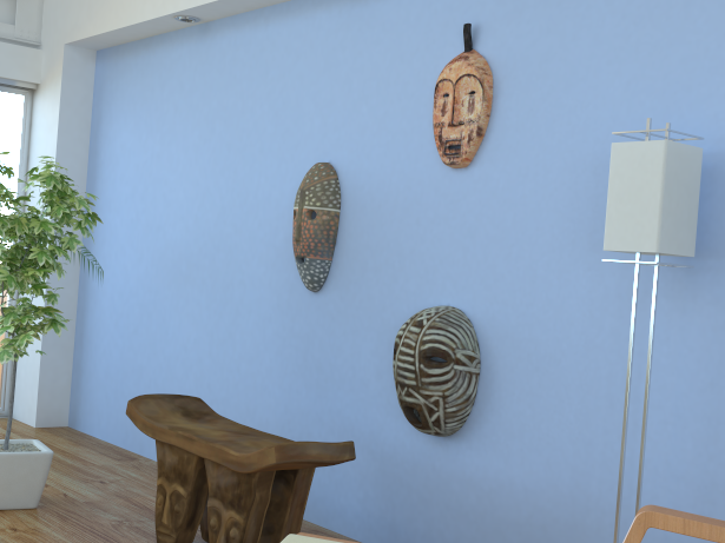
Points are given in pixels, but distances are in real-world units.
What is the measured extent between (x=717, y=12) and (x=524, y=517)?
1661 mm

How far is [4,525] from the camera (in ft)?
12.5

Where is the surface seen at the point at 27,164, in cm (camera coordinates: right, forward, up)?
(-201, 622, 64)

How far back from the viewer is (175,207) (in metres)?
5.25

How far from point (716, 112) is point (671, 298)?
21.3 inches

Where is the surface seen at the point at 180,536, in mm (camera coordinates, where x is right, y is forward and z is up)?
(-636, 3639, -928)

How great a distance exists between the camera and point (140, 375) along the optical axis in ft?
17.8

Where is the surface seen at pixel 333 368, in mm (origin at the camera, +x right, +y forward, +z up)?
(-119, 4207, -389)

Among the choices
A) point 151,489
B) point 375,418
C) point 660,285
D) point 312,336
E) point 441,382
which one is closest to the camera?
point 660,285

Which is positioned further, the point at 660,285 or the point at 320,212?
the point at 320,212

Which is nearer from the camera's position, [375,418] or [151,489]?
[375,418]

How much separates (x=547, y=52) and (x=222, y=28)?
2.06 meters

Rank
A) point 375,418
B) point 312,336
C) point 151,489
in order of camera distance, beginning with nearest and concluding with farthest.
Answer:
point 375,418
point 312,336
point 151,489

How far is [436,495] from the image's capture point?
12.2ft

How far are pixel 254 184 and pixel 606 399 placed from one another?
2111 mm

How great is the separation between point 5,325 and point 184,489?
1.06 metres

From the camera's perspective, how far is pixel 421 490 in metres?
3.78

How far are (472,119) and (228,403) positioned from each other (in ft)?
6.18

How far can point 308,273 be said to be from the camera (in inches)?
168

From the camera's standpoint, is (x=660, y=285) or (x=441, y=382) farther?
(x=441, y=382)

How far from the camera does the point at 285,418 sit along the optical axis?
4.43 m

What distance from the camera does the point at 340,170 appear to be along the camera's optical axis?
4.25 m

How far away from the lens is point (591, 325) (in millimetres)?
3256
